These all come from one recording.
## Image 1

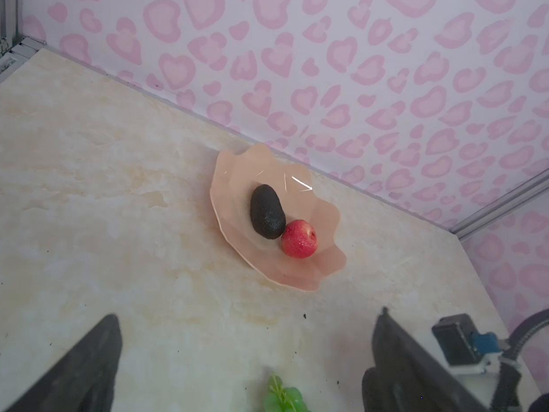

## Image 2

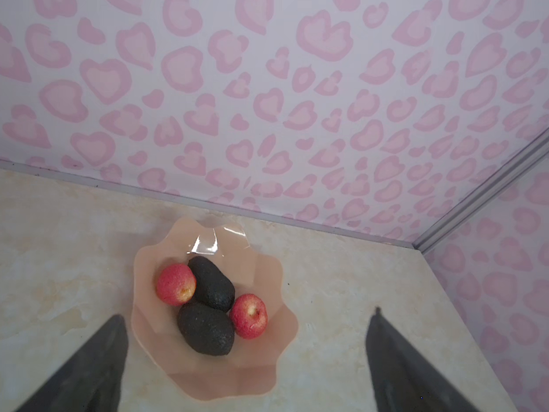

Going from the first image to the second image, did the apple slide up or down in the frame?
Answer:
down
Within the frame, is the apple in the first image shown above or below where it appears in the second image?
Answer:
above
